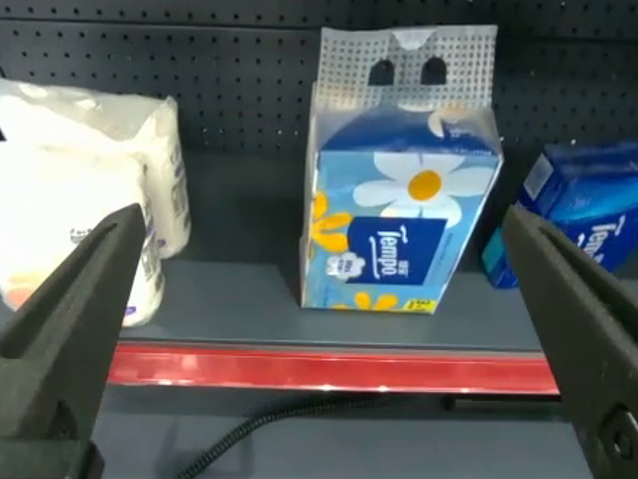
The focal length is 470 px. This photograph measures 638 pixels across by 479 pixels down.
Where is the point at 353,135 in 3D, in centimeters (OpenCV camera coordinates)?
(2.5, -7.5, 34.6)

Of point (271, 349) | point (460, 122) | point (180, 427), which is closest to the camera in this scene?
point (460, 122)

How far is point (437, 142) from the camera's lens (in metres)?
0.35

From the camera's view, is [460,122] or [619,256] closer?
[460,122]

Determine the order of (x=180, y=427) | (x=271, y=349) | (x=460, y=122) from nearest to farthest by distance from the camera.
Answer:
1. (x=460, y=122)
2. (x=271, y=349)
3. (x=180, y=427)

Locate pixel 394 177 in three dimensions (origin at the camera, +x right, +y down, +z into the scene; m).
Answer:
(0.055, -0.046, 0.358)

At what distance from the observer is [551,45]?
54.6 centimetres

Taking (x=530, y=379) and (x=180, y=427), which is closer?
(x=530, y=379)

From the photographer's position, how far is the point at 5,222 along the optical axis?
355 mm

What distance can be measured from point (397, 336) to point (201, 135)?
350 millimetres

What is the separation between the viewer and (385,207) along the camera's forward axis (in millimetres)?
378

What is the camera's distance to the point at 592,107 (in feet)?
1.99

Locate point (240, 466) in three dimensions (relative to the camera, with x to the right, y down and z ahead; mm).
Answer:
(-122, 355, 738)

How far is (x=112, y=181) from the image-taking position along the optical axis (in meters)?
0.35

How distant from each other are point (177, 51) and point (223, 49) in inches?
2.08

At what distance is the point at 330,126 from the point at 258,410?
0.59 m

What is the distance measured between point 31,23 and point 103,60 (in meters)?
0.08

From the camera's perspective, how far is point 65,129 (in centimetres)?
38.5

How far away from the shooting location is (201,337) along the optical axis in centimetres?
45.1

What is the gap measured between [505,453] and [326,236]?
0.60 metres

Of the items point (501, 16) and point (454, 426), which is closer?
point (501, 16)

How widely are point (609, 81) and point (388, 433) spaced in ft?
1.94

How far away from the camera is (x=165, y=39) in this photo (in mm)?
517
